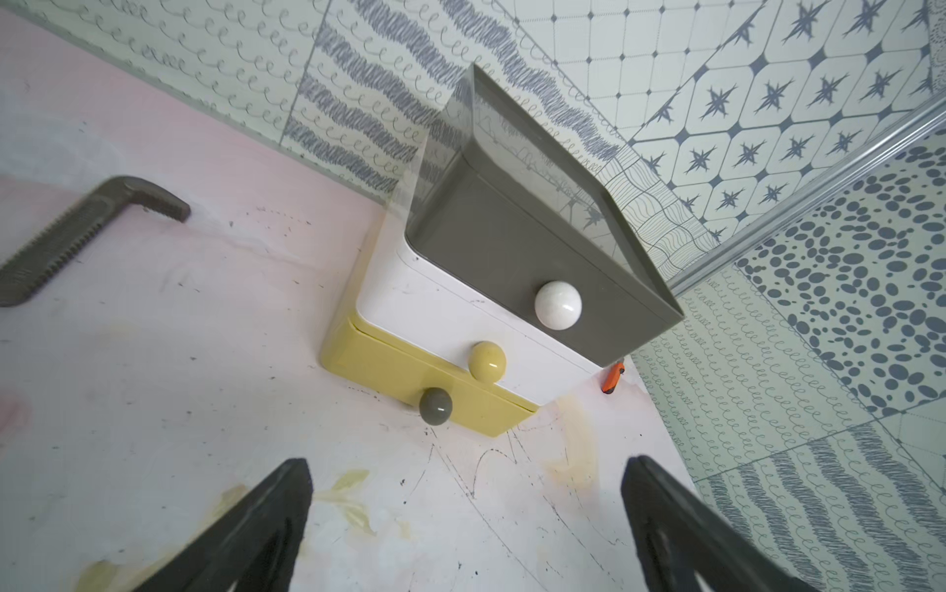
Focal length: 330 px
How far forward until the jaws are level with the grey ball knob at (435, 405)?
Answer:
14 centimeters
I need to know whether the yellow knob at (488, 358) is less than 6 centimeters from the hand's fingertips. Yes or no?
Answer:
No
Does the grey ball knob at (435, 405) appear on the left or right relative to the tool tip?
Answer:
Left
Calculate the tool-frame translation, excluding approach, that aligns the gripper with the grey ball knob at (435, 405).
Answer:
Left: 3 centimeters and down: 12 centimeters
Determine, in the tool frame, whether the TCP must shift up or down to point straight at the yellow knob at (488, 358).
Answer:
Down
